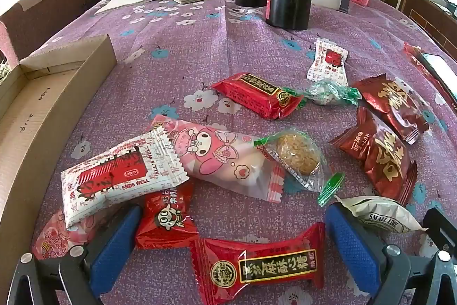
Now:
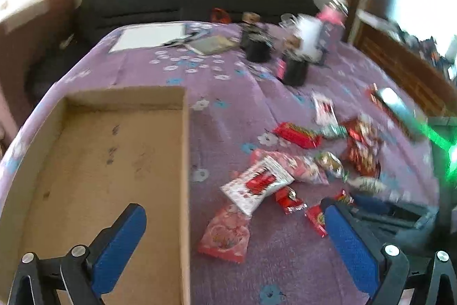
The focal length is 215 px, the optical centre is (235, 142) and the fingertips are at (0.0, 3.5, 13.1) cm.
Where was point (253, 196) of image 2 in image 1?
[80, 199]
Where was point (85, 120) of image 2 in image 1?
[31, 85]
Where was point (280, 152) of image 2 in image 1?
[194, 120]
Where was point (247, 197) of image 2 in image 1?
[72, 198]
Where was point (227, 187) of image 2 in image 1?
[65, 173]
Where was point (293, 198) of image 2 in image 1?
[167, 222]
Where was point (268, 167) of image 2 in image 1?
[145, 148]
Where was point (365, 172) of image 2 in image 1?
[383, 181]
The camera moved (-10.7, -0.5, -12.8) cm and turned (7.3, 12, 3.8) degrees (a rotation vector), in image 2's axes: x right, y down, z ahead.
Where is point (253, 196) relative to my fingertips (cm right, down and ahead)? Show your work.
In image 1: (80, 199)
Lens distortion: too large to triangulate
Depth by eye ~ 19.0 cm
Right of the camera ~ 1.7 cm
Down from the camera ~ 4.9 cm
Offset = (right, down, depth) - fingertips = (1.7, 4.9, 19.0) - (0.0, 3.5, 13.1) = (1.7, 1.4, 5.9) cm
If I closed now, would that point be between the fingertips? no
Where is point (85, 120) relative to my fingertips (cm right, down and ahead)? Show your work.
In image 1: (31, 85)
Lens distortion: too large to triangulate
Depth by eye ~ 26.4 cm
Right of the camera ~ -22.5 cm
Down from the camera ~ -3.4 cm
Offset = (right, down, depth) - fingertips = (-22.5, -3.4, 26.4) - (0.0, 3.5, 13.1) = (-22.5, -6.9, 13.3) cm
If I closed now, would that point be between the fingertips? no
